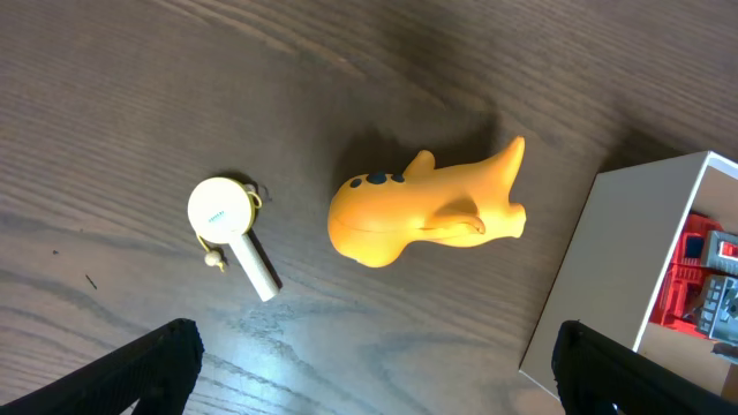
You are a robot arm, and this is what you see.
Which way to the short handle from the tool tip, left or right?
Left
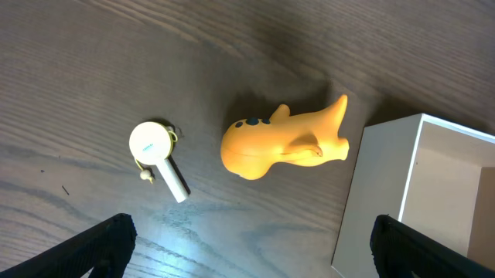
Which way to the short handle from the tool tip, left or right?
Left
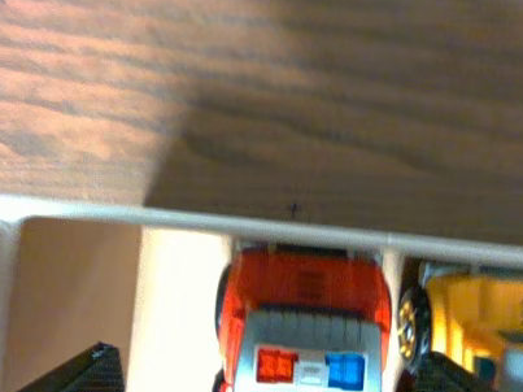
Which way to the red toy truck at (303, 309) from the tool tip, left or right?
Right
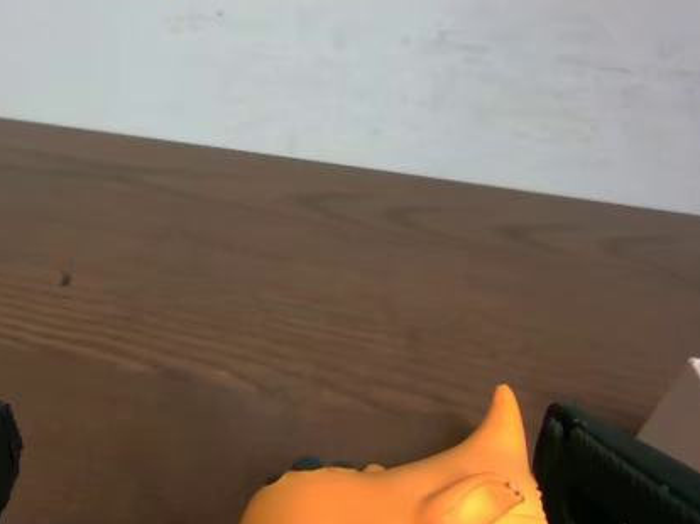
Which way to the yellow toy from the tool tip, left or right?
Right
